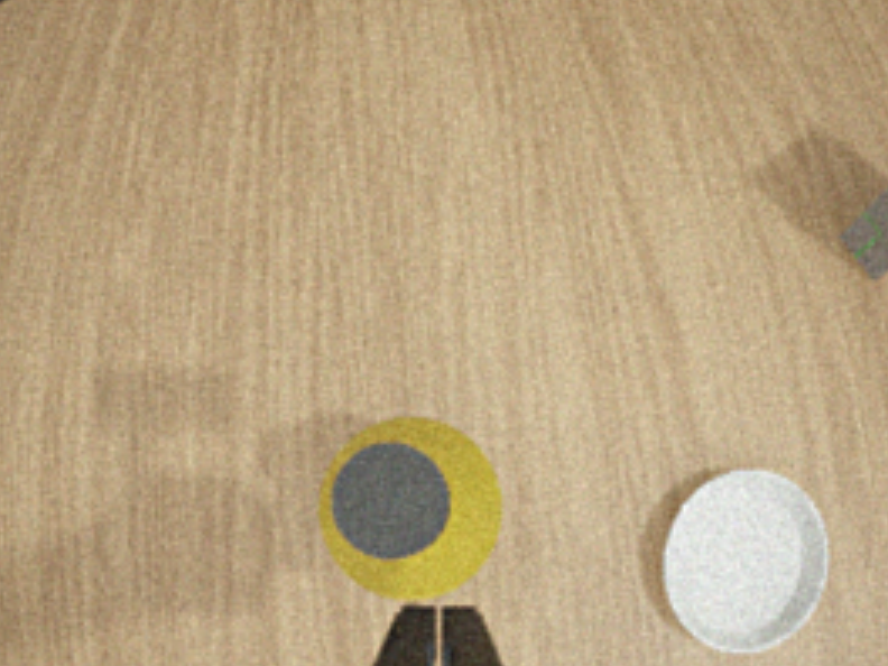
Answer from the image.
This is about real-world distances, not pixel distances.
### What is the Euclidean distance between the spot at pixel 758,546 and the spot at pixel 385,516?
20.2 centimetres.

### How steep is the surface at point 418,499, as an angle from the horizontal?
0°.

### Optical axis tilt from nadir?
19°.

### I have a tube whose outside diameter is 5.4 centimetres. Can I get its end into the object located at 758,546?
Yes.

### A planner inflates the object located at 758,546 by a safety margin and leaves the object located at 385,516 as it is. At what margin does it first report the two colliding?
7.5 centimetres.

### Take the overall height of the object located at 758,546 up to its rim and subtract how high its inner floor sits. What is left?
1.4 centimetres.

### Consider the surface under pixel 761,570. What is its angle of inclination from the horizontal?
0°.

